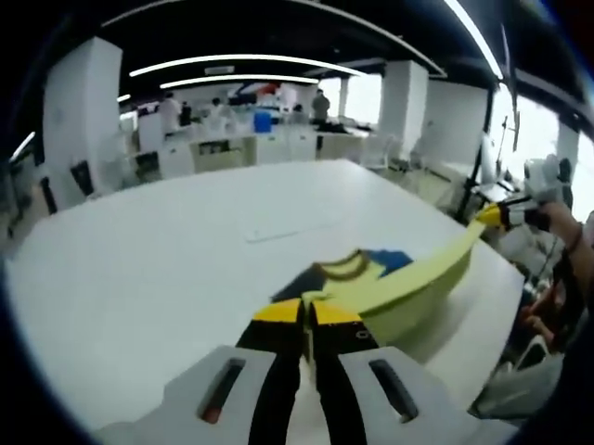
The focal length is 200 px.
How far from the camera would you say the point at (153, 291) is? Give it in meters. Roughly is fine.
0.3
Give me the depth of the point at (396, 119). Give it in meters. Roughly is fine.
3.6
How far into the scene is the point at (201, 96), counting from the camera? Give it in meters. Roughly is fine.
4.8
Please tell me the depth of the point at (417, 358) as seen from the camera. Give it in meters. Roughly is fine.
0.2
